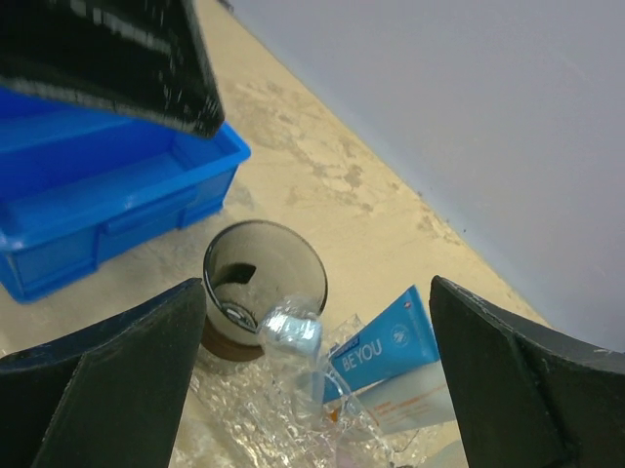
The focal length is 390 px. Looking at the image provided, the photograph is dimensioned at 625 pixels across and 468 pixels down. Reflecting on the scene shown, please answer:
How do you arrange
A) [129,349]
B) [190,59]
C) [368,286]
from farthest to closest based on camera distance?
[368,286] → [190,59] → [129,349]

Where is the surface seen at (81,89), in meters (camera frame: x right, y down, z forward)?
(-0.068, -0.043, 0.107)

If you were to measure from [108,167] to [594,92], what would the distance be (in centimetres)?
52.6

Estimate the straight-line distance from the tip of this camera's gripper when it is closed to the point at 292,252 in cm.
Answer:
12.6

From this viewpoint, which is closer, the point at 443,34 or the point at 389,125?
the point at 443,34

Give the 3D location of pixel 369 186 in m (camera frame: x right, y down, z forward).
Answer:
(0.068, -0.073, 0.531)

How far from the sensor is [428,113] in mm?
552

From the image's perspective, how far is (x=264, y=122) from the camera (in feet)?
1.66

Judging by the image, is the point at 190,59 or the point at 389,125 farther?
the point at 389,125

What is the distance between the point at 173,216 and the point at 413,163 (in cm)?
39.2

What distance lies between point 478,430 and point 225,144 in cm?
30.3

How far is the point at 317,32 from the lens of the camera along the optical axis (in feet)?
1.95

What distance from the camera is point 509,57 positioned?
18.36 inches

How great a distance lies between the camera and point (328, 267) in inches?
16.46

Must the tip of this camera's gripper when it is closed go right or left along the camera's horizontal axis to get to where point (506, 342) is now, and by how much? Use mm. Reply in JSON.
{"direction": "right", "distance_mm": 44}

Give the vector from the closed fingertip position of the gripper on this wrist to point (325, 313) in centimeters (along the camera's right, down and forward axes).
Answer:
(0.7, 5.5, 23.3)

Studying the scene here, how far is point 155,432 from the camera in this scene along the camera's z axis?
0.341ft

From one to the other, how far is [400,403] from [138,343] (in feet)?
0.63

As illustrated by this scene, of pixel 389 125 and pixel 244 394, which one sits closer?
pixel 244 394

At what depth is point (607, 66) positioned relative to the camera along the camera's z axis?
419 mm

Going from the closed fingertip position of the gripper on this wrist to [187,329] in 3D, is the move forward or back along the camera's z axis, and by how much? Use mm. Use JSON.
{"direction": "back", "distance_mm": 22}

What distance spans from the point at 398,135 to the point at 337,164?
13.0cm

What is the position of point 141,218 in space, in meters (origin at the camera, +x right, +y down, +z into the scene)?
(-0.132, -0.016, 0.282)

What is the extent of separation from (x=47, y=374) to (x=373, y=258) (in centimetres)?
40.7

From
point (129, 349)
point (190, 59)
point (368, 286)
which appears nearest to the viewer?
point (129, 349)

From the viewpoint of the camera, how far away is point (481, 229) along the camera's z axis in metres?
0.58

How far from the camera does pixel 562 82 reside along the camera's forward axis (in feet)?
1.47
